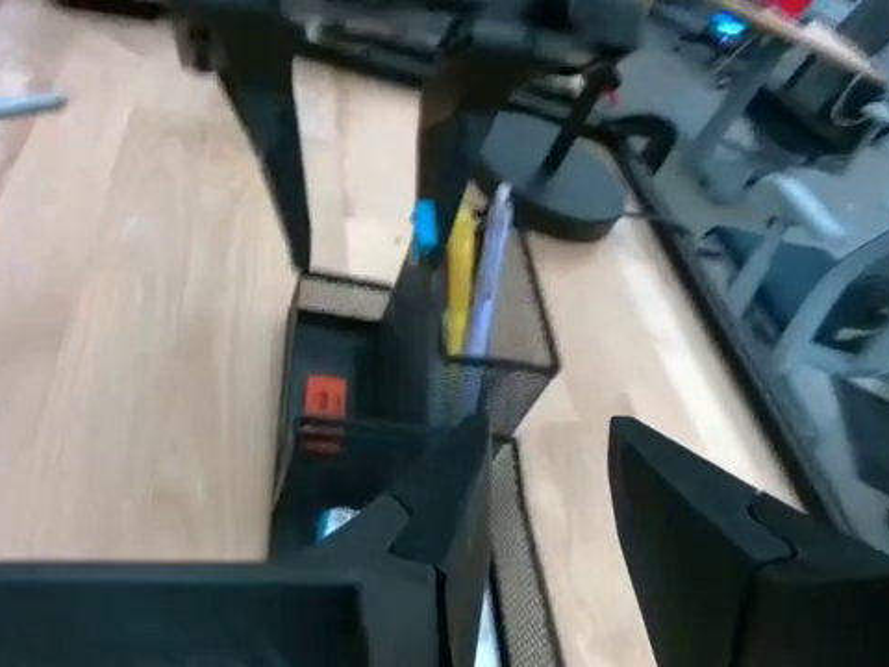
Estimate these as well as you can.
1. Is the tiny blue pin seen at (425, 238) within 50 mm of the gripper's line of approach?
yep
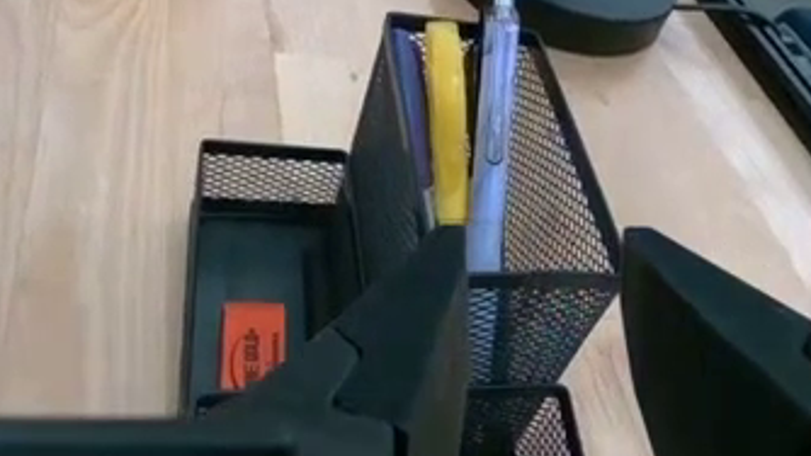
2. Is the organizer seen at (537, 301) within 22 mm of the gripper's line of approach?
nope
